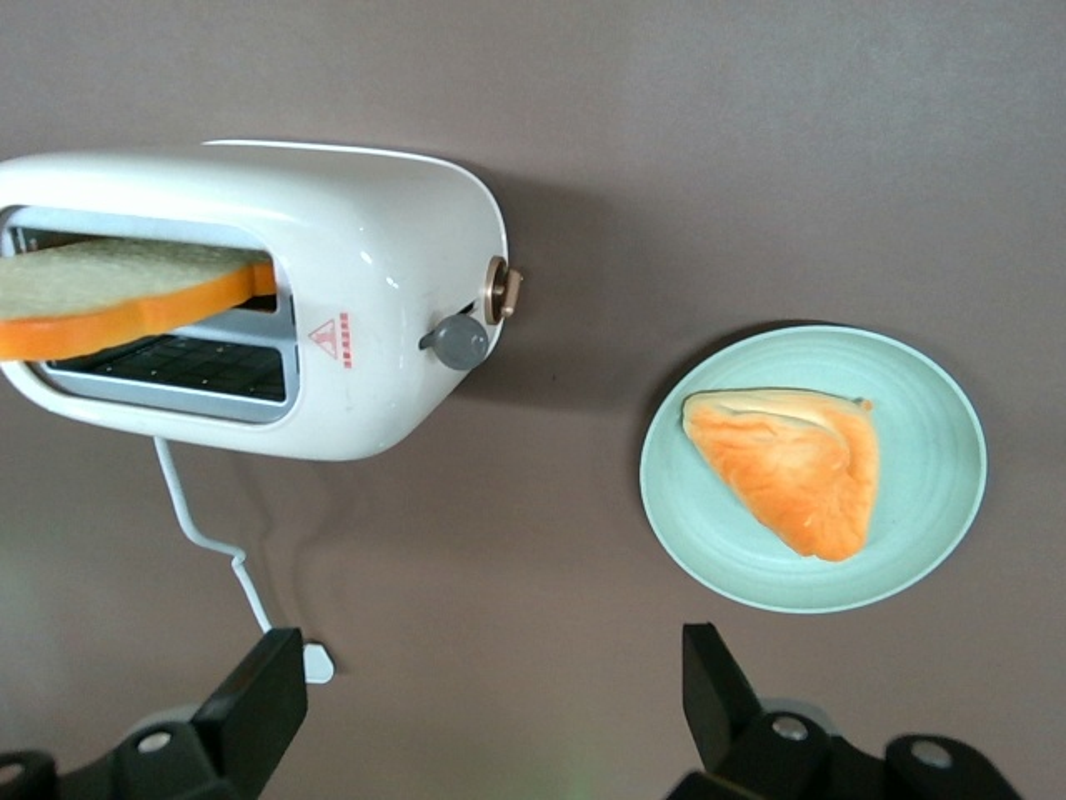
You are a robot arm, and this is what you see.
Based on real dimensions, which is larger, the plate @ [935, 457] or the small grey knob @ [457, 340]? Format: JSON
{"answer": "plate"}
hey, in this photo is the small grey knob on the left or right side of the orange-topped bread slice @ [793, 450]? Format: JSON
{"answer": "left"}
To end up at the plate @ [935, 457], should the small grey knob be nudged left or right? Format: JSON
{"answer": "right"}
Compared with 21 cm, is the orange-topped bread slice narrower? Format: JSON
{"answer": true}
